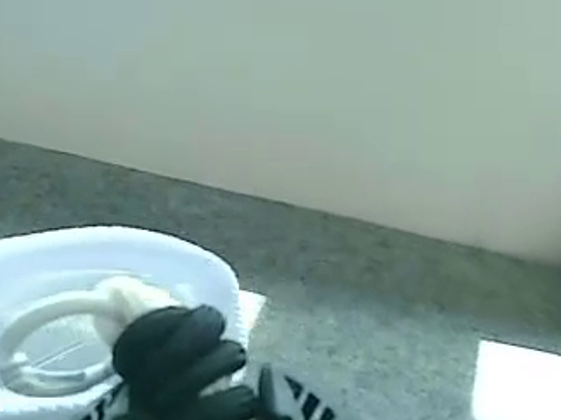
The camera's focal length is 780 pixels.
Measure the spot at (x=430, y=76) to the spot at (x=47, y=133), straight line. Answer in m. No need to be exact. Best guess: 0.25 metres.
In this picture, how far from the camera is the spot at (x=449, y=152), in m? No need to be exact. Maybe 0.55 metres.
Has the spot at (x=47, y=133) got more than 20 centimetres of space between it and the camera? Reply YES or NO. YES.
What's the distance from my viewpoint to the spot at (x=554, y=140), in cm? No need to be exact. 55 centimetres or so.
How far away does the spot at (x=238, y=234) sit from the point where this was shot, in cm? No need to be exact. Roughly 49 centimetres.
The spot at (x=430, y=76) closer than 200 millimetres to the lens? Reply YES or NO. NO.
